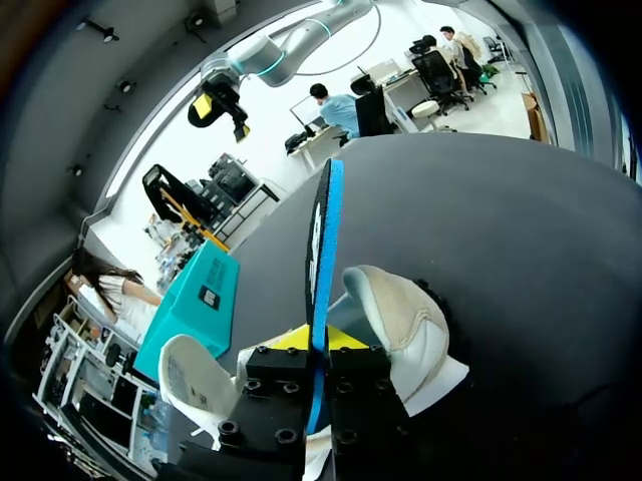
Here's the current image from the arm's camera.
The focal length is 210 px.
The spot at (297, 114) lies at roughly 2.558 m from the camera.
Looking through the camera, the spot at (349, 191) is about 0.488 m away.
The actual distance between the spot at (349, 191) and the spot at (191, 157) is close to 2.978 m.
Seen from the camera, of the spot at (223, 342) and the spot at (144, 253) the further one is the spot at (144, 253).
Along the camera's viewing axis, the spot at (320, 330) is 0.093 m out.
